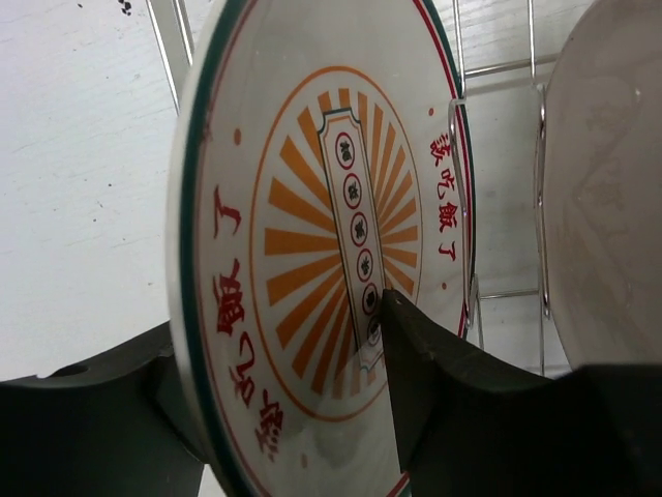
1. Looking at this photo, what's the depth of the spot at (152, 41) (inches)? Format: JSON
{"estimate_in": 8.6}
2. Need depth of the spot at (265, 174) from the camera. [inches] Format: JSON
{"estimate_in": 3.6}
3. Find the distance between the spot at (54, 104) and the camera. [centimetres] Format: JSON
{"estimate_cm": 23.7}
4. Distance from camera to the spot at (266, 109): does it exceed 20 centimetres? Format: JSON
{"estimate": false}
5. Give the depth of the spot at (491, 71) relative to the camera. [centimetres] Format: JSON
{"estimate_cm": 19.9}
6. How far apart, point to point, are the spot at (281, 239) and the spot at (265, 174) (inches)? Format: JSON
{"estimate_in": 0.6}
